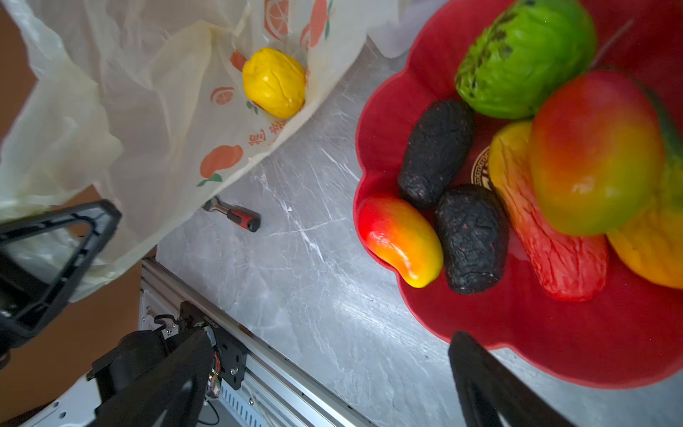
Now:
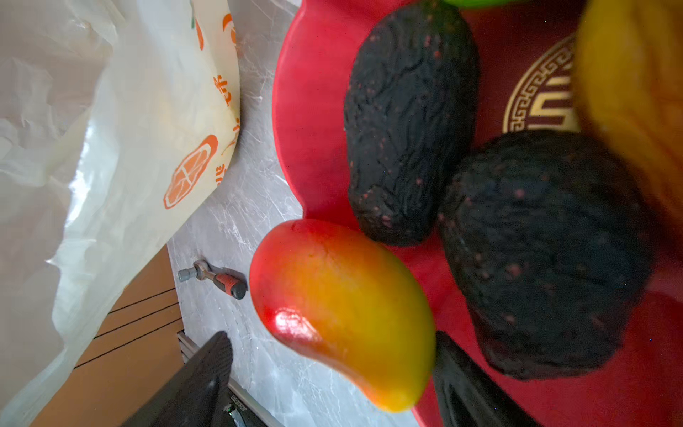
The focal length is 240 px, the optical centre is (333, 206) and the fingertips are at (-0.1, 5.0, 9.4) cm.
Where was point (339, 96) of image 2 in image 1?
[407, 126]
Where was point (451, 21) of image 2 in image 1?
[471, 117]
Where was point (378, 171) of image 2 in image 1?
[424, 168]
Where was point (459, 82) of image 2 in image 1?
[469, 144]
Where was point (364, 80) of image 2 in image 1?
[430, 126]
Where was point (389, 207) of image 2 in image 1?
[425, 187]
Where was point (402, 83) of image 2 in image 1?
[447, 135]
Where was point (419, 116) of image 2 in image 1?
[450, 152]
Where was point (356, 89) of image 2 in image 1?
[425, 129]
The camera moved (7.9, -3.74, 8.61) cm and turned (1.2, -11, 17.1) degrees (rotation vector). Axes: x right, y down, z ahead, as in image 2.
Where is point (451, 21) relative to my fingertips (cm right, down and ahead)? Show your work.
Match in image 1: (471, 117)
Lens distortion: small, but non-square pixels can throw off triangulation
Depth by eye ≈ 7.5 cm
Right of the camera ≈ 3.7 cm
Down from the camera ≈ -5.4 cm
From the fingertips = (right, down, depth) − fingertips = (3.7, -5.4, 7.5) − (-0.1, 5.0, 9.4) = (3.8, -10.4, -1.9) cm
Between the fingers? no
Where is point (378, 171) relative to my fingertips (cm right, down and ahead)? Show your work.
Match in image 1: (424, 168)
Lens distortion: small
Corrected for the turn = (424, 168) rotated by (-1.2, 11, -17.1) degrees = (464, 135)
Parallax in x = 464 − 378 = 86 px
Pixels from centre = 464 − 333 = 131 px
Depth = (focal length × move right − pixels from centre × move ahead) ÷ parallax = (240 × 7.9 − 131 × 8.61) ÷ 86 = (1896 − 1127.91) ÷ 86 = 768.09 ÷ 86 = 8.9 cm
Right of the camera = (x − centre x) × depth ÷ focal length = (378 − 333) × 8.9 ÷ 240 = 1.7 cm
Down from the camera = (y − centre y) × depth ÷ focal length = (171 − 206) × 8.9 ÷ 240 = -1.3 cm
From the fingertips = (right, down, depth) − fingertips = (1.7, -1.3, 8.9) − (-0.1, 5.0, 9.4) = (1.8, -6.3, -0.5) cm
Between the fingers? no
